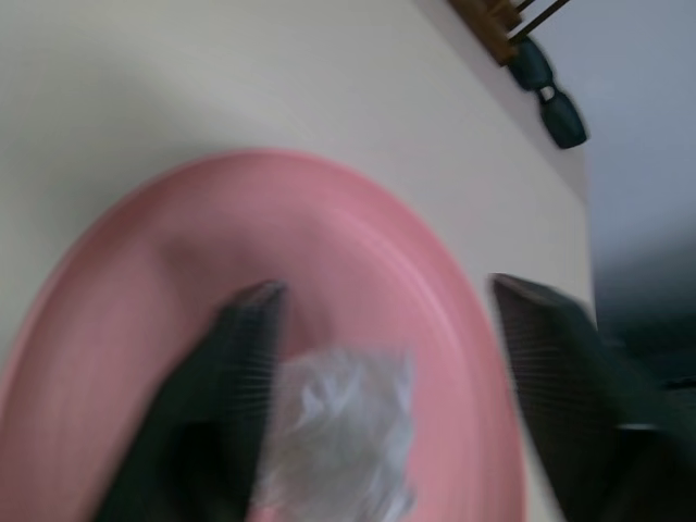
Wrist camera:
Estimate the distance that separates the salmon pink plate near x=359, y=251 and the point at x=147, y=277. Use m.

About 0.100 m

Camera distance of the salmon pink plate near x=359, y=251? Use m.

About 0.207 m

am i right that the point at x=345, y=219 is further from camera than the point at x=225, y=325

Yes

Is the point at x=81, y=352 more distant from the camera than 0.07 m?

Yes

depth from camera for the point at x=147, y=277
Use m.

About 0.136 m

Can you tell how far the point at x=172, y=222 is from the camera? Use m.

About 0.149 m

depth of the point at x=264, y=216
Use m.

About 0.174 m

